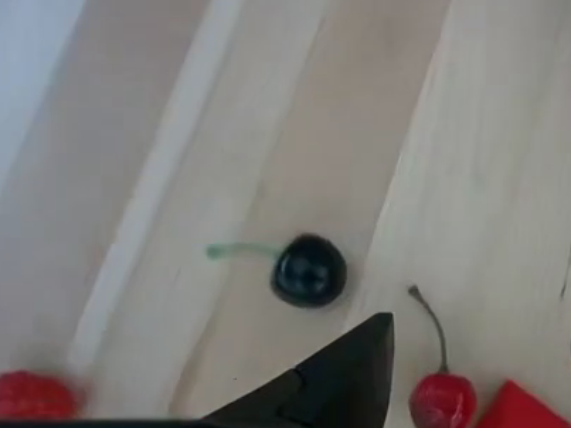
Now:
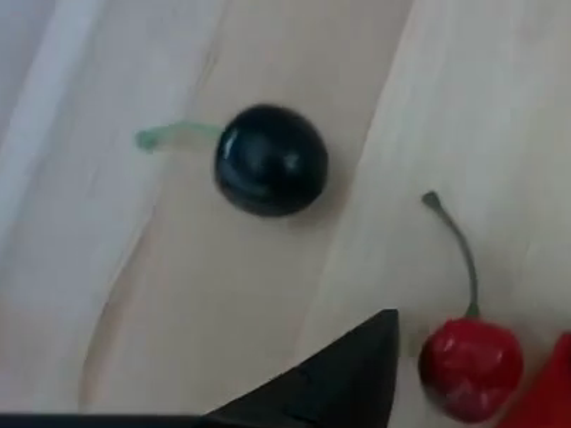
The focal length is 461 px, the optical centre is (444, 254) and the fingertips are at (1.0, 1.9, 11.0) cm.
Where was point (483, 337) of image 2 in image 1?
[451, 385]
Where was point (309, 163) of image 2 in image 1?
[334, 273]
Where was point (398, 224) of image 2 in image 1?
[392, 308]
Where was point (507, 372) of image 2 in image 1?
[467, 406]
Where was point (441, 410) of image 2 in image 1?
out of view
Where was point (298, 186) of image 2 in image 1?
[326, 288]
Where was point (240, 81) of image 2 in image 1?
[281, 209]
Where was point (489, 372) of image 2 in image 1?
[455, 407]
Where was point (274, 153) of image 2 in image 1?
[310, 268]
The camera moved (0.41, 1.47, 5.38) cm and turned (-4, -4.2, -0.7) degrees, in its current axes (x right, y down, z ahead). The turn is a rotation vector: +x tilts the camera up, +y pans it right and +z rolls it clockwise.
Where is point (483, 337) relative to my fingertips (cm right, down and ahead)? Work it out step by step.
Same point in image 1: (451, 385)
Lens distortion: small, but the point shifts too little to triangulate reliably
Estimated depth ≈ 9.3 cm
Right of the camera = (x − centre x) × depth ÷ focal length = (483 − 444) × 9.3 ÷ 461 = 0.8 cm
Down from the camera = (y − centre y) × depth ÷ focal length = (337 − 254) × 9.3 ÷ 461 = 1.7 cm
From the fingertips = (right, down, depth) − fingertips = (0.8, 1.7, 9.3) − (1.0, 1.9, 11.0) = (-0.2, -0.2, -1.7) cm
Between the fingers? yes
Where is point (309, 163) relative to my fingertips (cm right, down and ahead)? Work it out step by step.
Same point in image 1: (334, 273)
Lens distortion: small
With the camera's turn undone = (334, 273) rotated by (4, 4.2, 0.7) degrees = (369, 240)
Shift in y = 240 − 163 = 77 px
Pixels from centre = 240 − 254 = -14 px
Depth = (focal length × move down − pixels from centre × move ahead) ÷ shift = (461 × 1.47 − (-14) × 5.38) ÷ 77 = (677.67 − (-75.32)) ÷ 77 = 752.99 ÷ 77 = 9.8 cm
Right of the camera = (x − centre x) × depth ÷ focal length = (309 − 444) × 9.8 ÷ 461 = -2.9 cm
Down from the camera = (y − centre y) × depth ÷ focal length = (163 − 254) × 9.8 ÷ 461 = -1.9 cm
From the fingertips = (right, down, depth) − fingertips = (-2.9, -1.9, 9.8) − (1.0, 1.9, 11.0) = (-3.9, -3.8, -1.2) cm
Between the fingers? no
